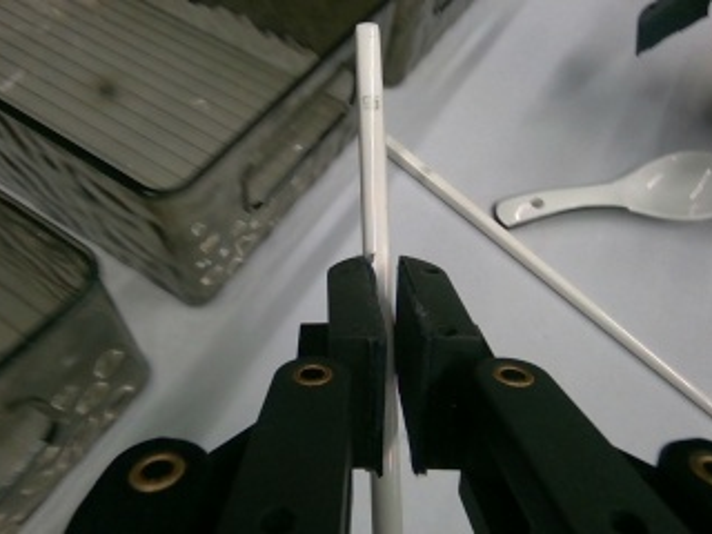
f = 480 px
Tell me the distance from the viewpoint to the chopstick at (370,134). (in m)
0.127 m
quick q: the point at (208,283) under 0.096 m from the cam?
No
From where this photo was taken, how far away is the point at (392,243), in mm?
236 mm
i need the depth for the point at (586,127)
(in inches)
11.6 in
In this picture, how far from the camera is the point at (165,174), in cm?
23.5 cm
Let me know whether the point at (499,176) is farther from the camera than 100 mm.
Yes
